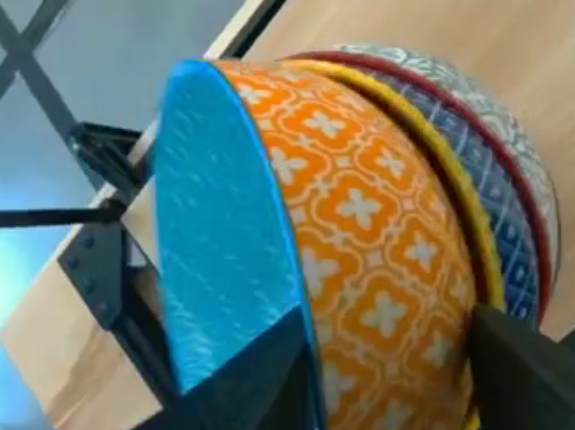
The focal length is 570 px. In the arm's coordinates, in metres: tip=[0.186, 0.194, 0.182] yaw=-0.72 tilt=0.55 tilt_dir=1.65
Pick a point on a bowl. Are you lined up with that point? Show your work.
Bowl: at (341, 242)
Spot straight below the gripper: (396, 328)
Gap right in the picture ~ 0.000 m
Gap up in the picture ~ 0.016 m
Picture right, in the arm's axes = (cos(yaw), sin(yaw)) = (cos(-0.72), sin(-0.72)) = (0.752, -0.659)
Picture up, in the arm's axes = (-sin(yaw), cos(yaw)) = (0.659, 0.752)
Move = gap right * picture right + gap up * picture up = 0.000 * (0.752, -0.659) + 0.016 * (0.659, 0.752) = (0.011, 0.012) m
Target = tip + move = (0.186, 0.194) + (0.011, 0.012) = (0.197, 0.206) m
Distance to move = sqrt(0.011**2 + 0.012**2) = 0.016 m
Lined up (within 0.02 m)? 0.016 < 0.02, so yes
